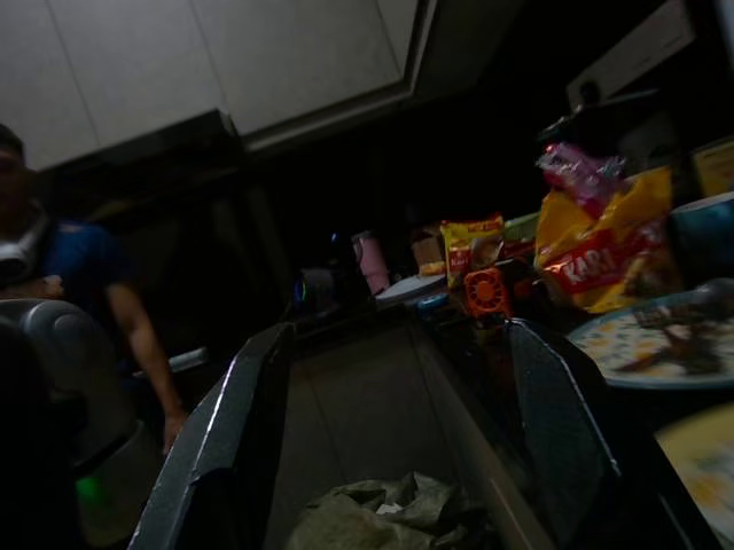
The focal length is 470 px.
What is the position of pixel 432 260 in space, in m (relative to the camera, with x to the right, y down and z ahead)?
(0.172, -0.020, 1.203)

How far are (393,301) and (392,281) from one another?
0.196 metres

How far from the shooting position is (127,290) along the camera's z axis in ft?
3.424

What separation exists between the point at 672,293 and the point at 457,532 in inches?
25.53

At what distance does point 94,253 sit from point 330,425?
2.143 feet

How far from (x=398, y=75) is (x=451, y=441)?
3.063ft

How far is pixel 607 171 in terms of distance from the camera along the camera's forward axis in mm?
568

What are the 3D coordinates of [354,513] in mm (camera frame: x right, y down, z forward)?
(-23, 497, 934)

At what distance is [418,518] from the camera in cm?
91.5

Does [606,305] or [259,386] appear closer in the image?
[259,386]

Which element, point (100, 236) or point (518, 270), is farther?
point (100, 236)

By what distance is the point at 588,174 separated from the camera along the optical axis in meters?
0.568

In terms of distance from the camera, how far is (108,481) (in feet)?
0.884

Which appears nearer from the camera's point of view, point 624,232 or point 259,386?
point 259,386

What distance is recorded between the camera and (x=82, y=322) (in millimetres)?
285

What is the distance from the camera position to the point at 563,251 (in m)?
0.573

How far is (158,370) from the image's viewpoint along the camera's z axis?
1011 mm

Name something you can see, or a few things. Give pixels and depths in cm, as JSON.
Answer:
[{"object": "person", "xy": [69, 276], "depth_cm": 97.6}]
